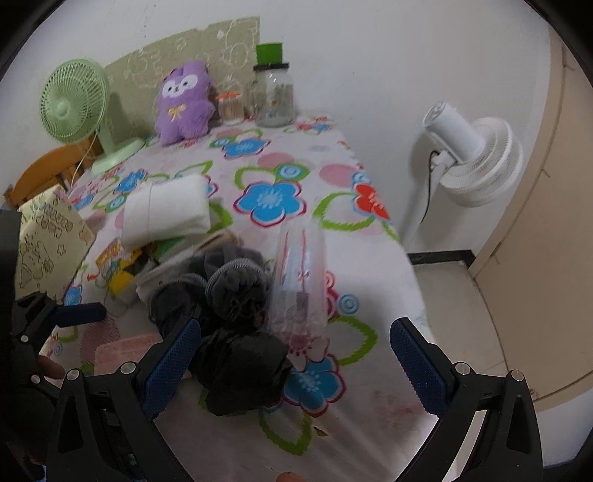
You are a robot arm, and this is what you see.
Who's farther from the camera here, the spot at pixel column 461, row 111 or the spot at pixel column 462, row 144?

The spot at pixel column 461, row 111 is further away.

Can you tell me whether the spot at pixel column 243, row 290 or the spot at pixel column 234, row 125 is closer to the camera?

The nearer one is the spot at pixel column 243, row 290.

How far away does the spot at pixel column 142, row 375 sit from the point where this was shot?

Maybe 5.9 centimeters.

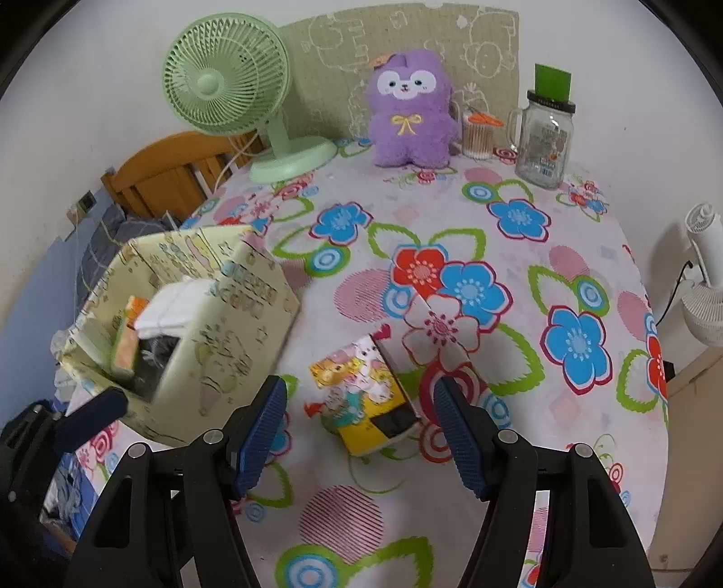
Who's farther from the camera here, the spot at pixel column 466, row 85 or the spot at pixel column 248, row 267?

The spot at pixel column 466, row 85 is further away.

Can you tell me whether the spot at pixel column 178, row 458 or the spot at pixel column 559, row 299 is closer to the camera?

The nearer one is the spot at pixel column 178, row 458.

How far away does the spot at pixel column 403, row 145 sit from the point where this was shot?

Maybe 35.2 centimeters.

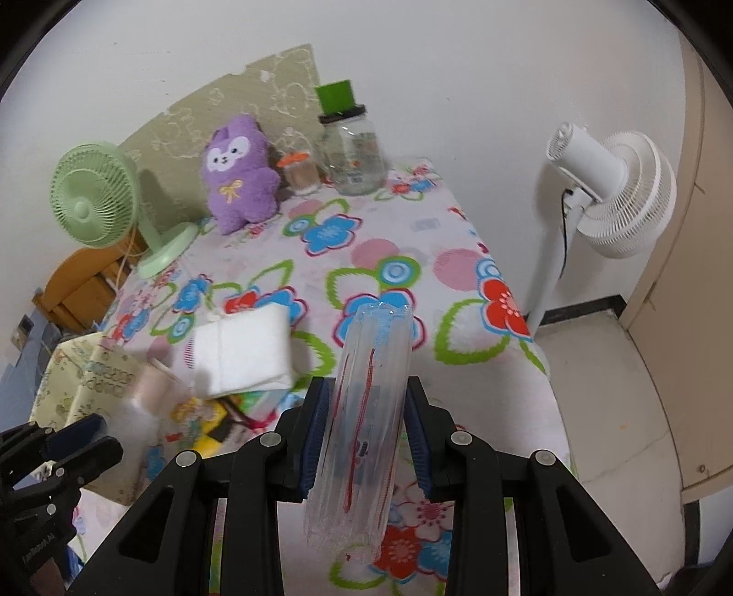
Who's farther from the camera here, the spot at pixel column 587, row 217 or the spot at pixel column 447, row 306?

The spot at pixel column 587, row 217 is further away.

Can you tell me whether the spot at pixel column 428, row 365 or the spot at pixel column 457, row 171 is closer to the camera?

The nearer one is the spot at pixel column 428, row 365.

How far away does the spot at pixel column 417, row 179 sit from the point where this was shot?

Maybe 41.9 centimeters.

